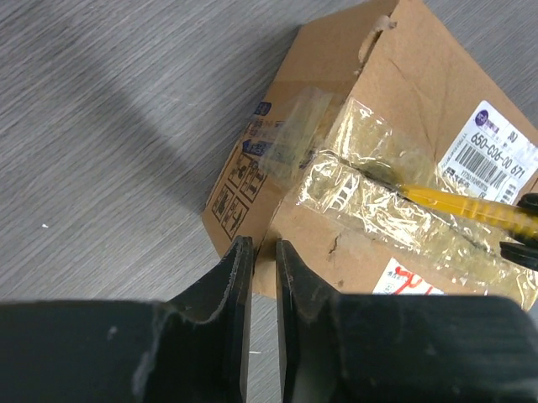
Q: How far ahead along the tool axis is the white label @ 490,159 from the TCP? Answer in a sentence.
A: Measured along the approach axis, the fingertips are short of the white label @ 490,159 by 0.052 m.
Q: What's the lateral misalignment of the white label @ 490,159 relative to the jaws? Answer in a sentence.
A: The lateral move that lines the hand up with the white label @ 490,159 is 0.126 m to the right.
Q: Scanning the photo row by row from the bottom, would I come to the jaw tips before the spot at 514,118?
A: Yes.
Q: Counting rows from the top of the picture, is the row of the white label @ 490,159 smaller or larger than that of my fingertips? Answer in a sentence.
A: The row number is smaller for the white label @ 490,159.
